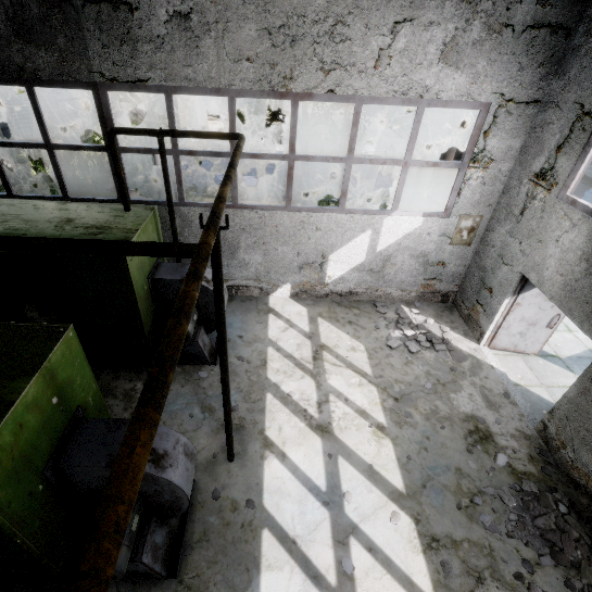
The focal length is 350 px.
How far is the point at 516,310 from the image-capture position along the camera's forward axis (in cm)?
836

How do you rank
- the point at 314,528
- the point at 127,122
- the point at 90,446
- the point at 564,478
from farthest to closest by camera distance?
the point at 127,122 → the point at 564,478 → the point at 314,528 → the point at 90,446

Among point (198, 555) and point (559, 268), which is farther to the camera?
point (559, 268)

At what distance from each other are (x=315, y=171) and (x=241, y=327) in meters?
14.5

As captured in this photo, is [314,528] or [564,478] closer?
[314,528]

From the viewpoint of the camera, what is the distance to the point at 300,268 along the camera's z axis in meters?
9.64

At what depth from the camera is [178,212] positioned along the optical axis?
28.0ft

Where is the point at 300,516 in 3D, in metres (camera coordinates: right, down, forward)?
(0.06, 3.52, 5.38)

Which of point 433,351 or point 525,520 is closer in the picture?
point 525,520

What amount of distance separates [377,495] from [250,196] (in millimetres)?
13819

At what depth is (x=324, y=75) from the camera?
709 centimetres

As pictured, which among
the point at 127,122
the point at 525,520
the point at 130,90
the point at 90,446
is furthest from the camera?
the point at 127,122

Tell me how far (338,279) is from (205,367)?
4.42 m

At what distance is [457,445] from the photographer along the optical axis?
6.69 m

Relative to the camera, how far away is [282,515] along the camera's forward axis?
5369mm

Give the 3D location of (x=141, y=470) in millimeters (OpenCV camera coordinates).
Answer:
(-646, 732, 1386)

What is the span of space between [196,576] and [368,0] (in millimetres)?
9703

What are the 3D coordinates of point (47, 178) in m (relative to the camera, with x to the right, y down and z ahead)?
(-12.06, -5.65, 16.44)

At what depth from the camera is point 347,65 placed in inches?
277

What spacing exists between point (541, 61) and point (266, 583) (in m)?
10.2

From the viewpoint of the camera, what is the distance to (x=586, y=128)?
6.51 meters

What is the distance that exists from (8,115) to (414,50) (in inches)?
857

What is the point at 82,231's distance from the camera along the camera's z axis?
6.23 meters
